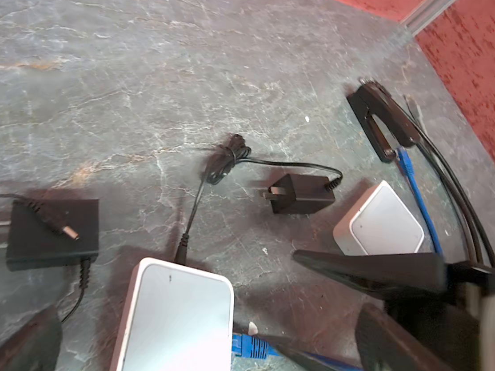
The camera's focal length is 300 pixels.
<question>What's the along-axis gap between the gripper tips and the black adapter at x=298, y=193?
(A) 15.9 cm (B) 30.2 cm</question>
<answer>A</answer>
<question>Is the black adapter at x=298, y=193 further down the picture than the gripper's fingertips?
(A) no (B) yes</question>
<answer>A</answer>
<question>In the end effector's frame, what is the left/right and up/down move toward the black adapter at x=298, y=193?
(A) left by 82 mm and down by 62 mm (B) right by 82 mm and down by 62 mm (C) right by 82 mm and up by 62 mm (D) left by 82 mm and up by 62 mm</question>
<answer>B</answer>
